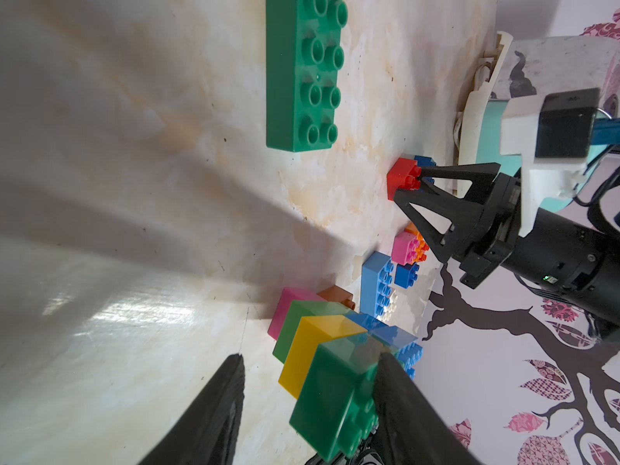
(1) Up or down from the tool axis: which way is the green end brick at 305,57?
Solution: up
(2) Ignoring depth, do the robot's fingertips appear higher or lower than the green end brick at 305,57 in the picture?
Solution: Lower
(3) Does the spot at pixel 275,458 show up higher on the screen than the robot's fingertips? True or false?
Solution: False
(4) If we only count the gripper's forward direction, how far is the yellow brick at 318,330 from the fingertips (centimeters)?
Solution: 2.5
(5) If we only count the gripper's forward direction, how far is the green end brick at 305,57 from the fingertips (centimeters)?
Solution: 6.4
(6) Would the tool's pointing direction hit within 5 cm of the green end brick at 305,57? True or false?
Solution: False
